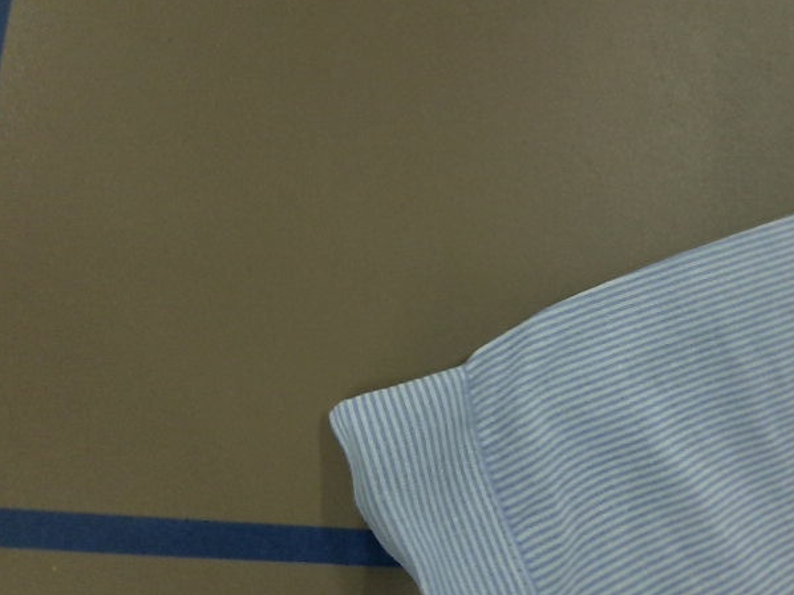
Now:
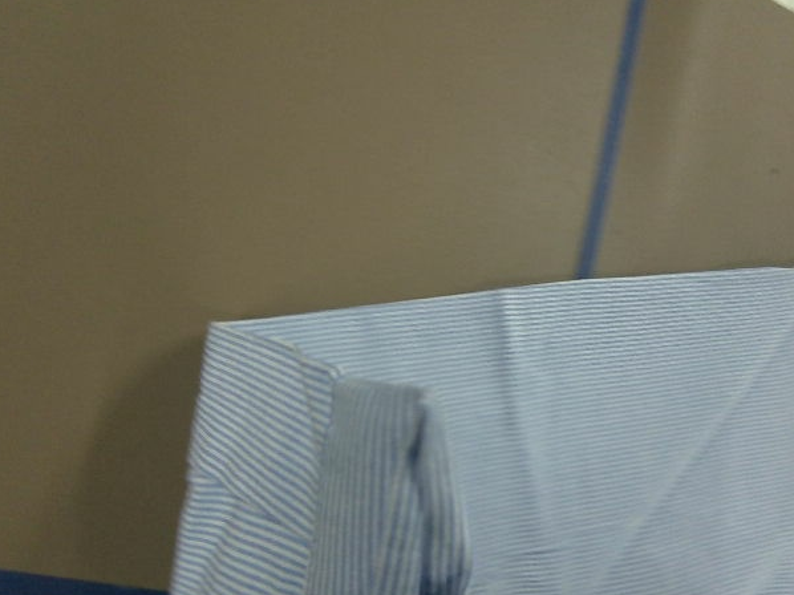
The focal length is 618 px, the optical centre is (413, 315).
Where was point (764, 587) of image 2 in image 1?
out of view
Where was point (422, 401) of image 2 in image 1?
moved
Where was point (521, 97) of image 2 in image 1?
out of view
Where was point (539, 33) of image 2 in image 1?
out of view
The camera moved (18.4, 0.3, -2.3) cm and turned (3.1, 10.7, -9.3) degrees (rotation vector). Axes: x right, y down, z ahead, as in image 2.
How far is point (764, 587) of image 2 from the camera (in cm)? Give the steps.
In image 1: out of view, so can't triangulate
Depth by eye ≈ 34.6 cm
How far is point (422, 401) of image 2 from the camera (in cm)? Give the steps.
In image 1: it moved, so can't triangulate
Depth by eye ≈ 18.9 cm
